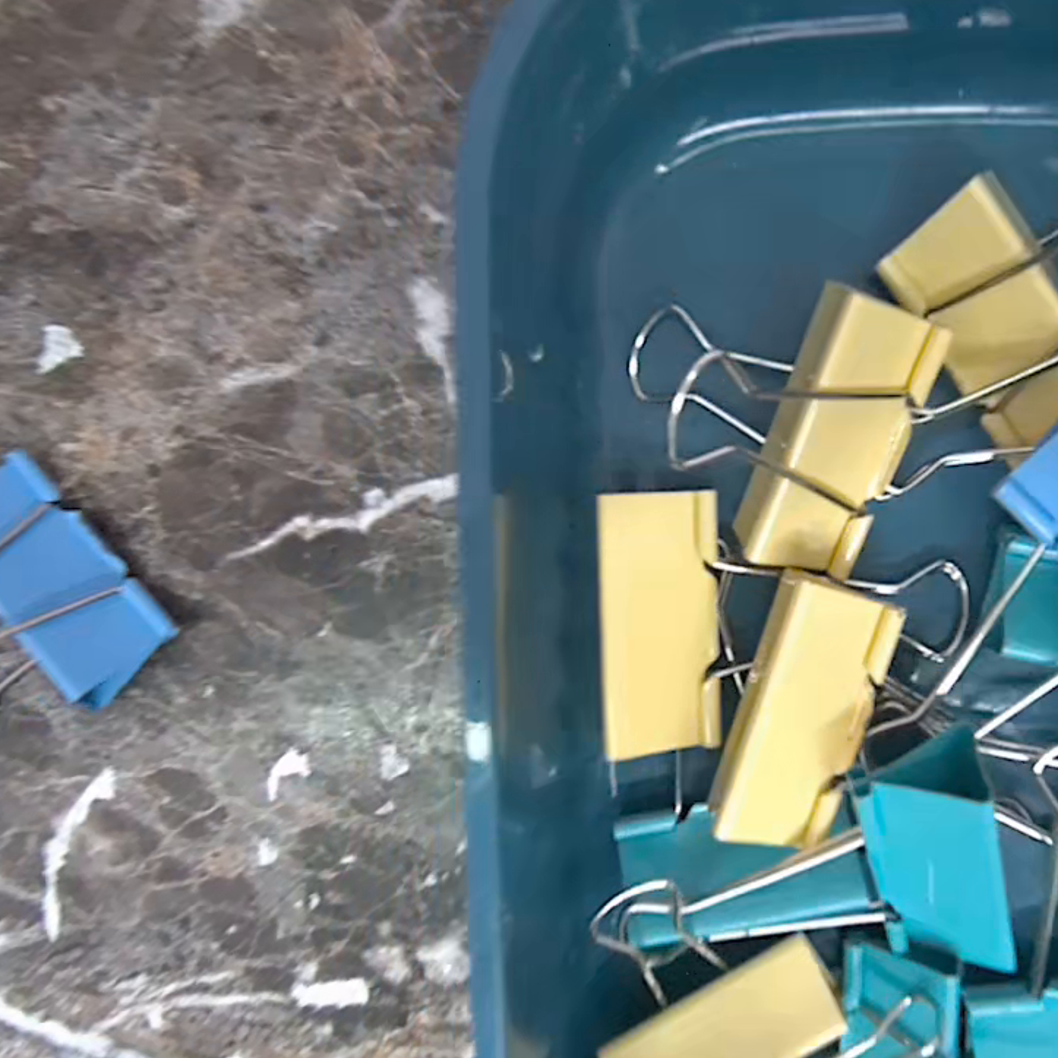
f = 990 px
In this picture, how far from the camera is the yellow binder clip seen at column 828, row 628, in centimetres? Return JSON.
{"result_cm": 19.2}
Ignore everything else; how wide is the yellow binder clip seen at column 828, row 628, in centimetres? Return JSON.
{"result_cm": 2.6}
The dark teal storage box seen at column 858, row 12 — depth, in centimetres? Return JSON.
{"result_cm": 17.3}
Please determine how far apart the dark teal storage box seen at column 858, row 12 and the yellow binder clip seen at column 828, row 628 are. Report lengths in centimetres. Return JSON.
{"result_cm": 10.3}
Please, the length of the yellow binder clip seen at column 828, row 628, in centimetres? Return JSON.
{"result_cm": 5.1}
